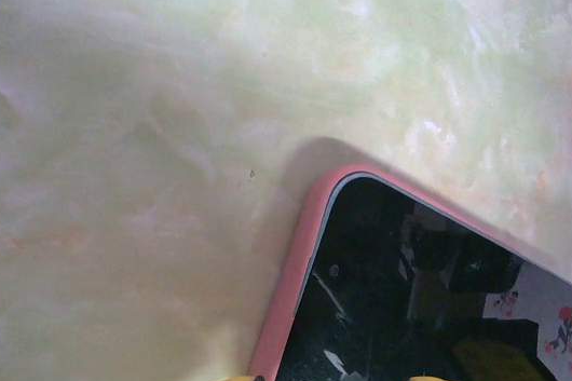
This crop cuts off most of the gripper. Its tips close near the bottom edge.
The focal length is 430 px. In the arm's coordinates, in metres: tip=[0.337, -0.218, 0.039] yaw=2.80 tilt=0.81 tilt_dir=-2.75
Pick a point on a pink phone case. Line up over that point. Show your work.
Pink phone case: pixel (277, 341)
Going straight down, the gripper lands at: (300, 357)
Gap right in the image ~ -0.006 m
Gap up in the image ~ 0.005 m
Image right, in the arm's axes = (cos(yaw), sin(yaw)) = (cos(2.80), sin(2.80)) = (-0.942, 0.335)
Image up, in the arm's axes = (-sin(yaw), cos(yaw)) = (-0.335, -0.942)
Move = gap right * image right + gap up * image up = -0.006 * (-0.942, 0.335) + 0.005 * (-0.335, -0.942) = (0.004, -0.007) m
New position = tip + move = (0.337, -0.218) + (0.004, -0.007) = (0.341, -0.225) m
Length of the move = sqrt(0.004**2 + (-0.007)**2) = 0.008 m
Lined up already (within 0.02 m)? 0.008 < 0.02, so yes
